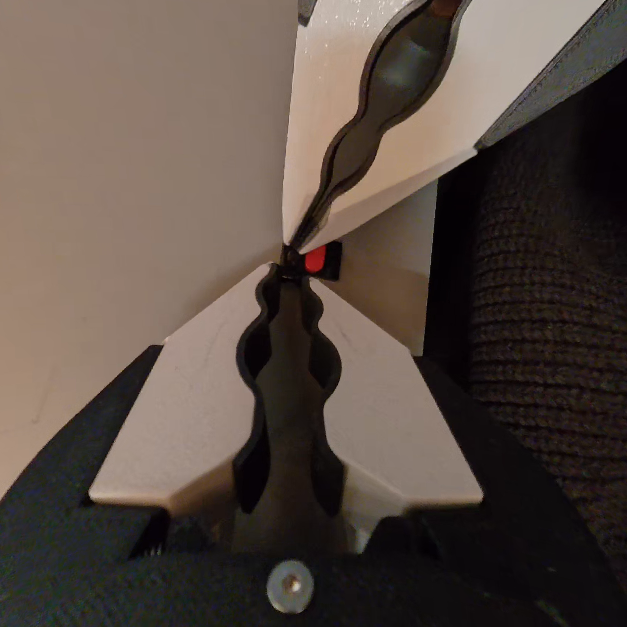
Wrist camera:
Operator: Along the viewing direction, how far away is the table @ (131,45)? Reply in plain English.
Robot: Around 151 millimeters.
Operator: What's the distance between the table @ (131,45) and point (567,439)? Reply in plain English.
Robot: 204 millimeters
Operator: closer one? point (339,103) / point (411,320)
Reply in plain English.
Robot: Going with point (339,103).
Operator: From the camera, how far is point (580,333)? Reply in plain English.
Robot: About 131 millimeters from the camera.
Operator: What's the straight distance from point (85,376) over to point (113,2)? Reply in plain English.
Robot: They're about 143 millimeters apart.
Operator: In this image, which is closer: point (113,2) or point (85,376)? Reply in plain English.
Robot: Going with point (85,376).
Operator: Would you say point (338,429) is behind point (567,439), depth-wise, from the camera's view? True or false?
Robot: false
